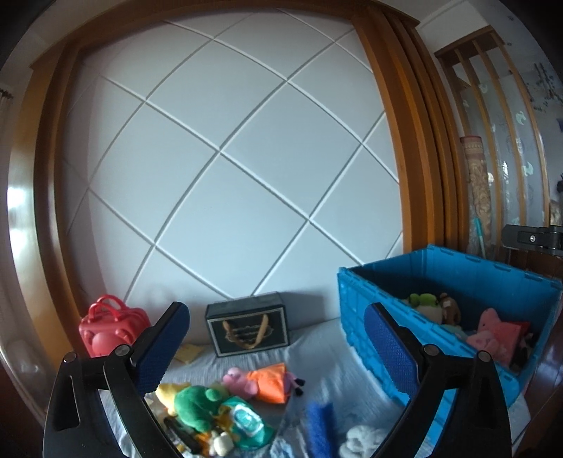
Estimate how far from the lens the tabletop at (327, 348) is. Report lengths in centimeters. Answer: 69.2 cm
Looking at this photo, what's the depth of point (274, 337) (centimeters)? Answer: 72.7 cm
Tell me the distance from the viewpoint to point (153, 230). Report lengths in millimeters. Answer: 723 mm
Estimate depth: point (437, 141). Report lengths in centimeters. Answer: 75.6 cm
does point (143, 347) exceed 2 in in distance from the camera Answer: Yep
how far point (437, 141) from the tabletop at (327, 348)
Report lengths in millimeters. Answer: 1051 mm
